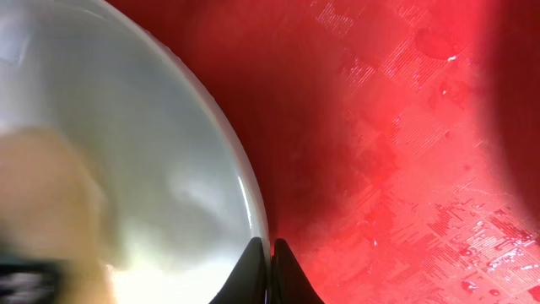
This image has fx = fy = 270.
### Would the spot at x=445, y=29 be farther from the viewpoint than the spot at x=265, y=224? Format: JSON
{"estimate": false}

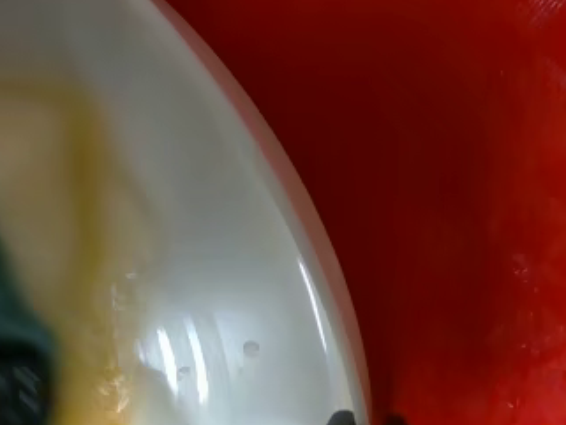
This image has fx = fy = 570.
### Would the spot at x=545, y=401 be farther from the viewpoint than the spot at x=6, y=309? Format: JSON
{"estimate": false}

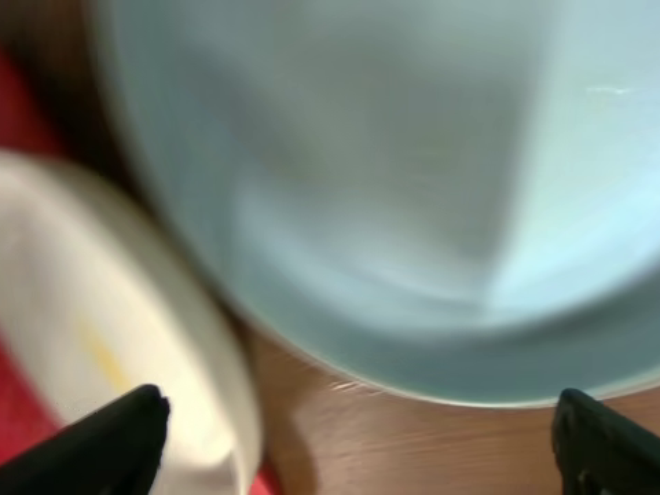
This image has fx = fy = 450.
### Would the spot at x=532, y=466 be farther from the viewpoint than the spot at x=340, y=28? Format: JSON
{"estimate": true}

